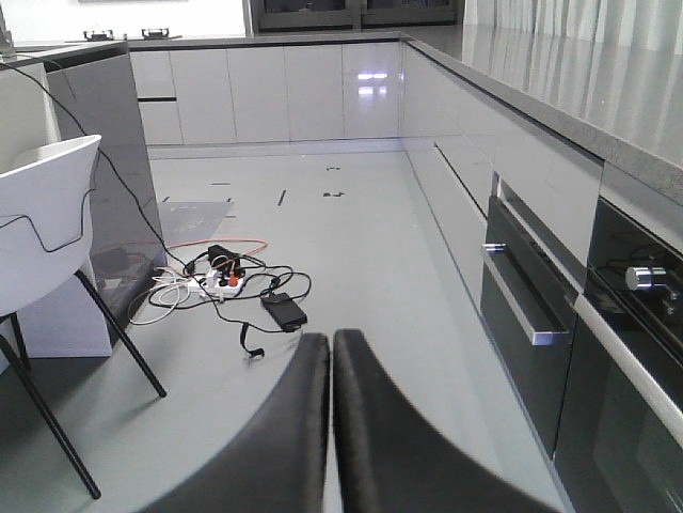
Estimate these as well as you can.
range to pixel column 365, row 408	83 mm.
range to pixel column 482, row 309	1650 mm.
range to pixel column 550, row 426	1130 mm.
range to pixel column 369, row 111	3746 mm.
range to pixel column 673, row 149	678 mm.
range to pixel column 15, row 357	1145 mm.
